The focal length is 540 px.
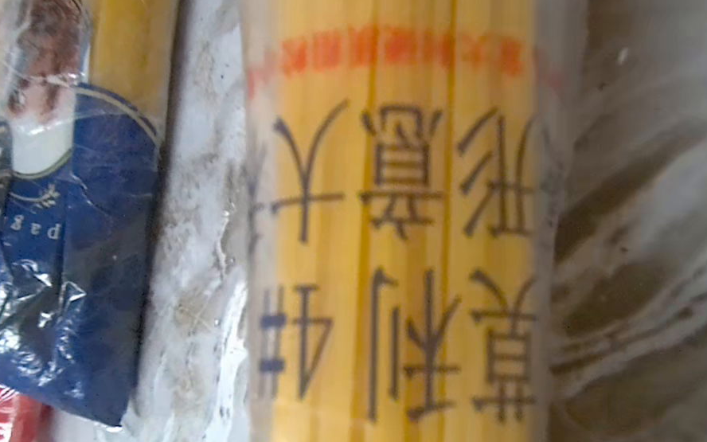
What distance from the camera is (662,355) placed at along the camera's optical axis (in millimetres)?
93

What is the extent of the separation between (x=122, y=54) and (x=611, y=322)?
0.161 meters

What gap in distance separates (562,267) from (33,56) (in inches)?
6.56

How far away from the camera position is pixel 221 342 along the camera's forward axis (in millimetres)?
167

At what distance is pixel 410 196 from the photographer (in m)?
0.058

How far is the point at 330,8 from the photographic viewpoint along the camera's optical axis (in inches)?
2.56

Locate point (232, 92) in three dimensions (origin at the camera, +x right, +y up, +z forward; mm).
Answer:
(-37, 36, 179)

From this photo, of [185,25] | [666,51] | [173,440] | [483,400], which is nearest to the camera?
[483,400]

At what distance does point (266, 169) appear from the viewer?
0.211 ft

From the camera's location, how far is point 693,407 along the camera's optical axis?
0.291ft

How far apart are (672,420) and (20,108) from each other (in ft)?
0.639

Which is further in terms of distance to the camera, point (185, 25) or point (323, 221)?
point (185, 25)

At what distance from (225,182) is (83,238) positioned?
48mm

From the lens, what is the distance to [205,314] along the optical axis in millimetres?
173

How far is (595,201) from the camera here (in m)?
0.106

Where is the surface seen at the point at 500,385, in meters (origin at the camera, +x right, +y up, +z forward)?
(0.016, -0.017, 0.055)

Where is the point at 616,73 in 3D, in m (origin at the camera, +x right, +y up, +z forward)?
(0.052, 0.026, 0.107)

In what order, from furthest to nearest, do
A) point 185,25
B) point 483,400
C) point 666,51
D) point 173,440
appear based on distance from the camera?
point 185,25, point 173,440, point 666,51, point 483,400

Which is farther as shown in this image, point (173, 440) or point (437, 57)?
point (173, 440)

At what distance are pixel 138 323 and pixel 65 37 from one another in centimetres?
8.8

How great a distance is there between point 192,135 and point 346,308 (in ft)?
0.480

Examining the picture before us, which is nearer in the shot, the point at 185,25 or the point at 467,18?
the point at 467,18

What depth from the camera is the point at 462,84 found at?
6.2 centimetres
